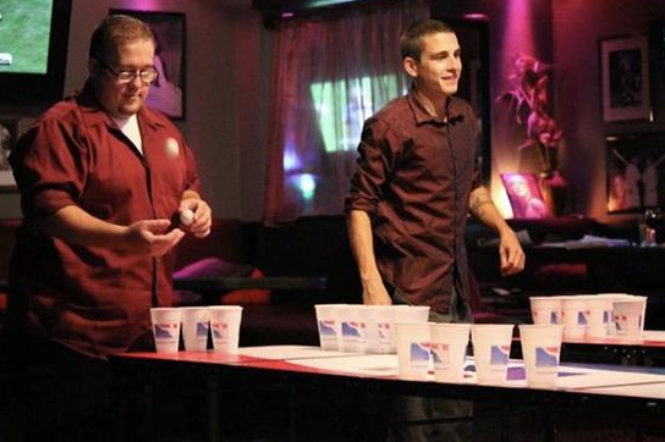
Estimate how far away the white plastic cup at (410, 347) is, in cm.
306.6
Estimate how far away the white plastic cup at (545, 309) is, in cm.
382.2
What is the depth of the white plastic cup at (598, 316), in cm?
383.4
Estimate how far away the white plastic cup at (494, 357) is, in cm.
290.0
